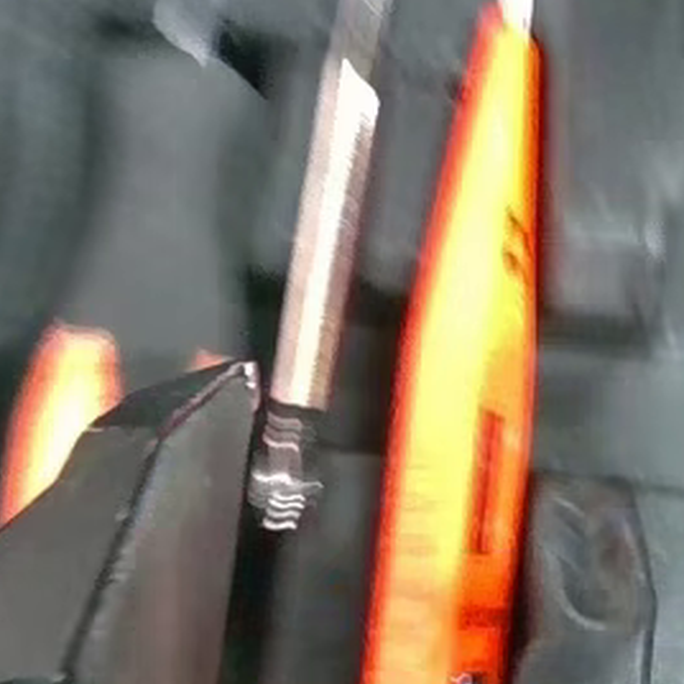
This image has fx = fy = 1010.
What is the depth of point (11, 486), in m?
0.111
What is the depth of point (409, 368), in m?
0.117
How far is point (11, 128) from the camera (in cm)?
11.7
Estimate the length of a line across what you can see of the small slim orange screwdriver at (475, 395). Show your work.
Real span ≈ 1.8 cm
Edge pixels: (393, 386), (535, 402)
Span in pixels = √((535 - 393)² + (402 - 386)²) = 143 px
